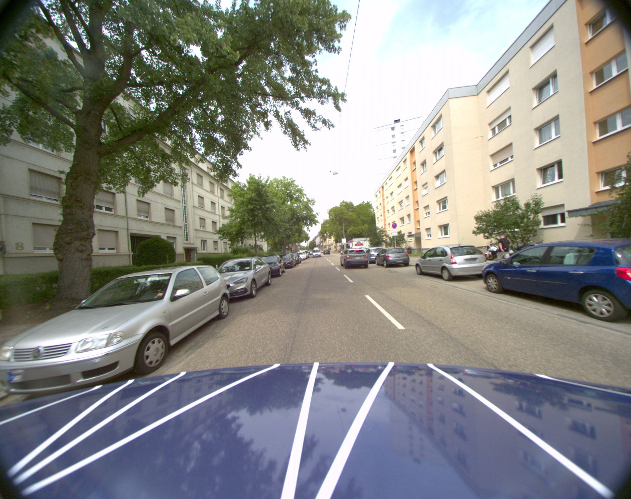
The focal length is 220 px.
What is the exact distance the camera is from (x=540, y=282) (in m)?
5.11

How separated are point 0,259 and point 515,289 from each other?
843 inches

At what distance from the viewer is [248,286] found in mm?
7528

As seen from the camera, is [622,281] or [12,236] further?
[12,236]

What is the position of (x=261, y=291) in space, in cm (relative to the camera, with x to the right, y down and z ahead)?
(-248, 175, 988)

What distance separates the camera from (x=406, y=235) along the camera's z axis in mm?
35457

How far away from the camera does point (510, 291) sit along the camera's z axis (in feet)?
19.9

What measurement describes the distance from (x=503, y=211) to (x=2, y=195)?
29.5 metres

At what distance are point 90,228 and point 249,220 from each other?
16.3 metres

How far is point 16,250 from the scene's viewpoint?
11.4 m

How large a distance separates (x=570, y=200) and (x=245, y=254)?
28.5 meters

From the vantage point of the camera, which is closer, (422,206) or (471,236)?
(471,236)

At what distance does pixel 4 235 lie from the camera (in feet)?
36.2

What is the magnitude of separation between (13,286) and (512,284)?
13551mm

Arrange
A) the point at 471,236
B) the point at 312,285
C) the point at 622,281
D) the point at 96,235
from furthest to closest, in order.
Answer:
the point at 471,236, the point at 312,285, the point at 96,235, the point at 622,281

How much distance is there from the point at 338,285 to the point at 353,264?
5742mm

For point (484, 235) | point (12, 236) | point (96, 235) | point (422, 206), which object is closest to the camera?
point (96, 235)

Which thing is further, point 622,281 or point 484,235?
point 484,235

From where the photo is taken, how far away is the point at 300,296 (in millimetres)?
7930

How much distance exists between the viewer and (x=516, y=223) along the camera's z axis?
1441 cm

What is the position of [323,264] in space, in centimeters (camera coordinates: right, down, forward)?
(67, 133, 2315)

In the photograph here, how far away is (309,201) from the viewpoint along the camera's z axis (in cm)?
5008

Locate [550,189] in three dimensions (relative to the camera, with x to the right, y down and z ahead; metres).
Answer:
(15.20, -4.08, 14.43)
